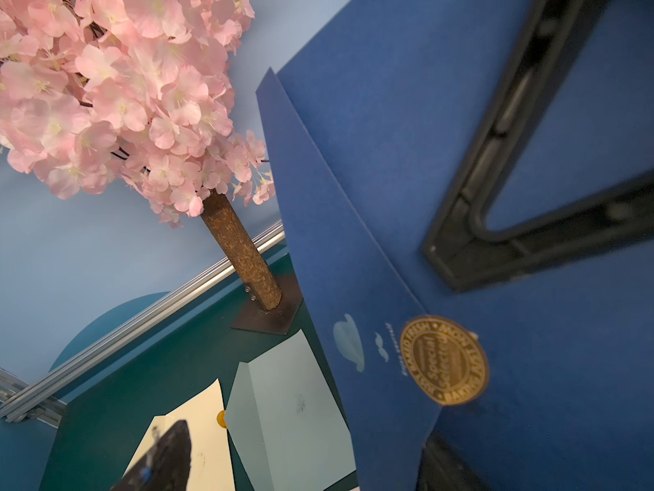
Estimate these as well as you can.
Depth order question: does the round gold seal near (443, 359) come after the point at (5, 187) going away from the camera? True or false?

false

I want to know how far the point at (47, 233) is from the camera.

16.4 in

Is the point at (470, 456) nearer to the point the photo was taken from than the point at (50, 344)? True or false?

true

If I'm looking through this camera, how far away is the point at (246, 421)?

13.8 in

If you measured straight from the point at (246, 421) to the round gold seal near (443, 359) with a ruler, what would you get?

14.5 in

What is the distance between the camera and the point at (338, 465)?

11.9 in

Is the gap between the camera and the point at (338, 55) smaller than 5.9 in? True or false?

true

